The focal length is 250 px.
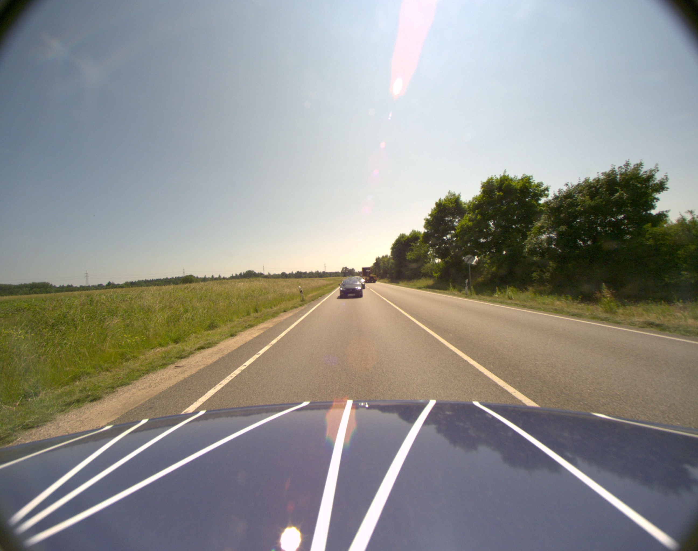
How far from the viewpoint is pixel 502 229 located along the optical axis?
64.7ft

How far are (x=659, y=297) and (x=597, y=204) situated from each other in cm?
499

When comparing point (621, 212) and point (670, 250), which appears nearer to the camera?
point (670, 250)

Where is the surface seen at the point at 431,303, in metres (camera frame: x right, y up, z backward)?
(4.46, -1.38, -13.53)

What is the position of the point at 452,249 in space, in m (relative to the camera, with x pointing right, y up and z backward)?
(11.92, 3.30, -28.55)

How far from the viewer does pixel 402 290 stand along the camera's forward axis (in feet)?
81.3

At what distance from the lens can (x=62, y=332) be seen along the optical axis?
6.60 m

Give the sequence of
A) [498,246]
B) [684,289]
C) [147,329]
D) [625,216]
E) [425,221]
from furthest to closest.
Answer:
1. [425,221]
2. [498,246]
3. [625,216]
4. [684,289]
5. [147,329]

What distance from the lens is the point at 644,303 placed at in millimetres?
9719

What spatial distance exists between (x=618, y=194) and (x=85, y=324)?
74.7ft

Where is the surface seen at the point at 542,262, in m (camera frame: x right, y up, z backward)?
(13.64, 1.14, -17.42)

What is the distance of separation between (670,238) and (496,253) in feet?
37.8

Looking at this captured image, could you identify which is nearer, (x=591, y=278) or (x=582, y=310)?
(x=582, y=310)

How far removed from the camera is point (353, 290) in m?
17.8

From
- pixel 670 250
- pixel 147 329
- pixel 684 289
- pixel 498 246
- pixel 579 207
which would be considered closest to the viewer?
pixel 147 329

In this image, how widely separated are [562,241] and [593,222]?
150 centimetres

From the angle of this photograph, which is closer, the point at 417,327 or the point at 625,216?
the point at 417,327

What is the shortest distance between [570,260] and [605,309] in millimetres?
6739

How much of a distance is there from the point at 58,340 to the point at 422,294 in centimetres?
1794

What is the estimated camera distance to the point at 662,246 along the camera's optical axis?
9.82 m

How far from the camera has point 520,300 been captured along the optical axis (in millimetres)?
13238

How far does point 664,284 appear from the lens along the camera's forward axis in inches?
363

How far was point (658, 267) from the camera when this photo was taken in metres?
10.00
